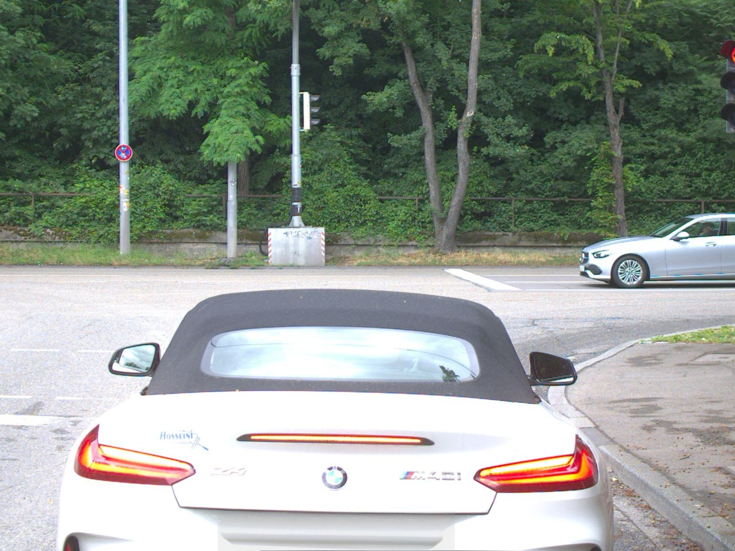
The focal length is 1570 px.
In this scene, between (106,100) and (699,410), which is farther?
(106,100)

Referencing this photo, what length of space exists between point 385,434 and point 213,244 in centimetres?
3617

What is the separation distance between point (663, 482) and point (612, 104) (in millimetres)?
34620

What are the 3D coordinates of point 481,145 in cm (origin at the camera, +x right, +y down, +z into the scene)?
(321, -363, 4436)

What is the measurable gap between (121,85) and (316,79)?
18.3 feet

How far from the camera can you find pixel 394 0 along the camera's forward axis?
3871 centimetres

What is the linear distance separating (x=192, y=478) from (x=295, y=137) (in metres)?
36.6

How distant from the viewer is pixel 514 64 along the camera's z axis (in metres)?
42.1

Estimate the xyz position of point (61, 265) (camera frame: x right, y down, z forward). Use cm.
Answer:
(-753, -26, 3879)

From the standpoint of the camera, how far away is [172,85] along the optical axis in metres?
40.8

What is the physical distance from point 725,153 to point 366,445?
37937mm

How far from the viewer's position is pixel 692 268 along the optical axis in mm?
30089

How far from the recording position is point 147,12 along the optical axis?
44.6 meters

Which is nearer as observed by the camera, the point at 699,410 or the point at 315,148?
the point at 699,410

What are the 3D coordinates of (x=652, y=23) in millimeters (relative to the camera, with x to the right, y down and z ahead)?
(7561, -6640, 41686)

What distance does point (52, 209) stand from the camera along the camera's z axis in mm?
41166

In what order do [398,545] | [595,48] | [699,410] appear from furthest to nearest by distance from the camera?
1. [595,48]
2. [699,410]
3. [398,545]

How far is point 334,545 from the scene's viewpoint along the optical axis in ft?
15.6

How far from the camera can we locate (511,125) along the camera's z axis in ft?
132

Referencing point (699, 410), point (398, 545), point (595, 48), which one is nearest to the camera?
point (398, 545)

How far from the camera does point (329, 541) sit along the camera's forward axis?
4.64 metres

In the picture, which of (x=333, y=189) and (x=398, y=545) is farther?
(x=333, y=189)

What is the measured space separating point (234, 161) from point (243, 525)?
1375 inches
